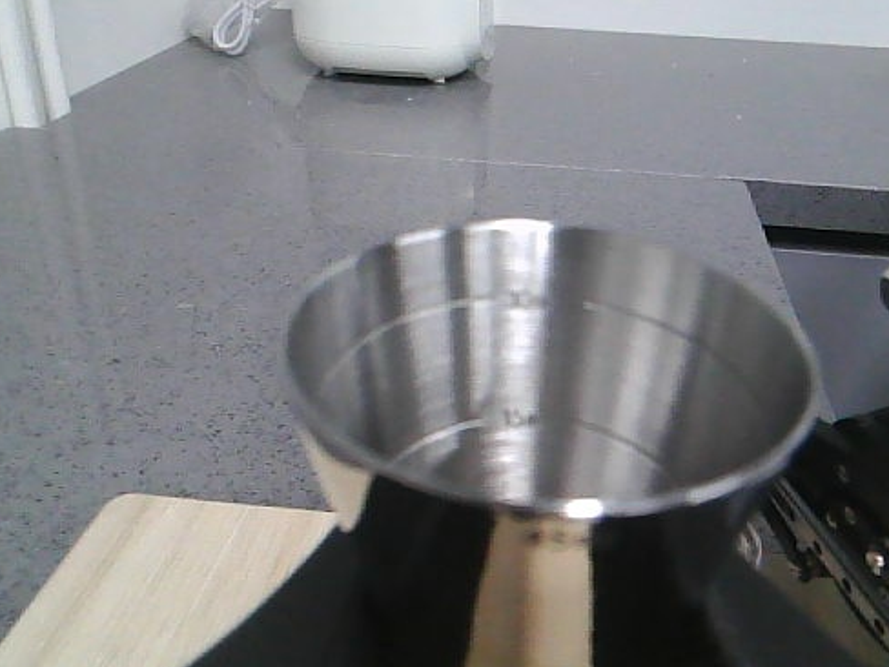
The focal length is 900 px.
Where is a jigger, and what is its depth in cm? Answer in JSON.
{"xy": [551, 416], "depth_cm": 11.8}
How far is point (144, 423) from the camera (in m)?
0.396
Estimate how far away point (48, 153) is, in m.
0.676
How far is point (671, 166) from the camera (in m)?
0.744
